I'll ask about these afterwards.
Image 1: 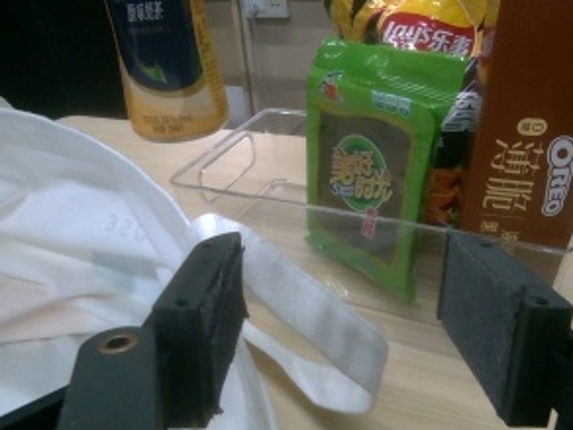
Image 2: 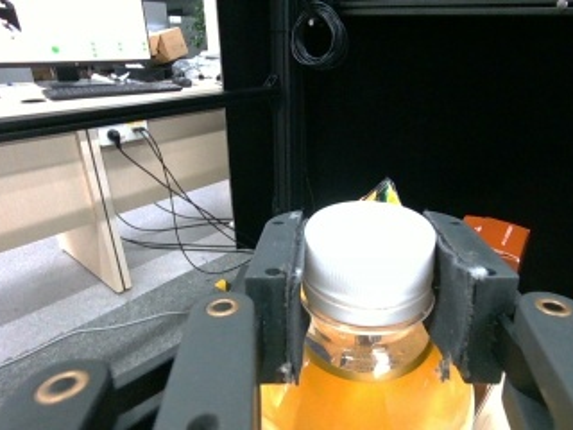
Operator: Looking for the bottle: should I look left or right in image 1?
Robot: left
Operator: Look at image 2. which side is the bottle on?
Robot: right
